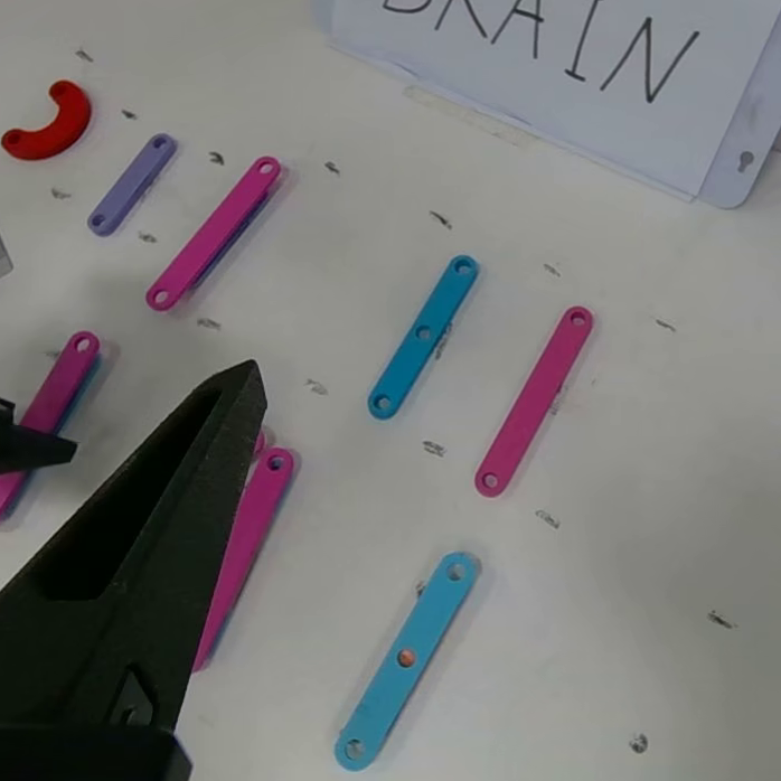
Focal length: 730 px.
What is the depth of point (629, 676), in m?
0.373
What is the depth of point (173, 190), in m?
0.504
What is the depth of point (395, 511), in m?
0.413
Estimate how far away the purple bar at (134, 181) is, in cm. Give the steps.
Real span ≈ 8.7 cm
Edge pixels: (95, 233), (169, 136)
Span in pixels = √((169 − 95)² + (233 − 136)²) = 122 px
Depth = focal length × real span ÷ span in pixels = 730 × 8.7 ÷ 122 = 52.1 cm
